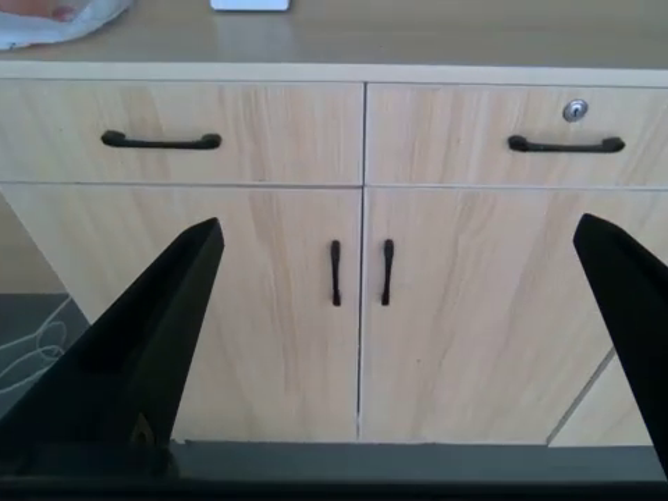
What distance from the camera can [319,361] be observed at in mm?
883

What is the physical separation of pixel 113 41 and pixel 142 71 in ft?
0.239

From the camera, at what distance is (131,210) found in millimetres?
600

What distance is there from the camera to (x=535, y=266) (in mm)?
664

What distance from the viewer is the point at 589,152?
49.9 centimetres

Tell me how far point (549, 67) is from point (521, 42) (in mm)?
63

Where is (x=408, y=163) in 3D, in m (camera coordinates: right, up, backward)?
(0.088, 0.102, -0.529)

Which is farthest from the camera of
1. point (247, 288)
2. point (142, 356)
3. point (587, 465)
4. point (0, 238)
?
point (0, 238)

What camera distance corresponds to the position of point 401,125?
1.614 feet

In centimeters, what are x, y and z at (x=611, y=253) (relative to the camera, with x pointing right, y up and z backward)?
(6.6, -0.1, -10.2)

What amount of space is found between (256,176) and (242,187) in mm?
26

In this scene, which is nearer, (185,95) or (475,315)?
(185,95)

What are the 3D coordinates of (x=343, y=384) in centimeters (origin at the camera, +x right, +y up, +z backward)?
(2.1, -28.3, -95.8)

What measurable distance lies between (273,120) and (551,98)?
0.299 metres

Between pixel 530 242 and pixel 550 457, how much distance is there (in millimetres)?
767

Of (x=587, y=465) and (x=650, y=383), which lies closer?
(x=650, y=383)

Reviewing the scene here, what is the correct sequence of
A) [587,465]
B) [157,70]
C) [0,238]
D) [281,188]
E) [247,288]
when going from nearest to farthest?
[157,70]
[281,188]
[247,288]
[587,465]
[0,238]

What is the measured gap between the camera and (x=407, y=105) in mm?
474

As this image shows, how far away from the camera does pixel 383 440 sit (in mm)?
1195

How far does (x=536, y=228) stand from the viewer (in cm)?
60.8

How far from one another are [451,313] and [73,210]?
574 mm

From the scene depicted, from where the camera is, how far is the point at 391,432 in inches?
45.43

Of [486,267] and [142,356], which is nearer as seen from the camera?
[142,356]
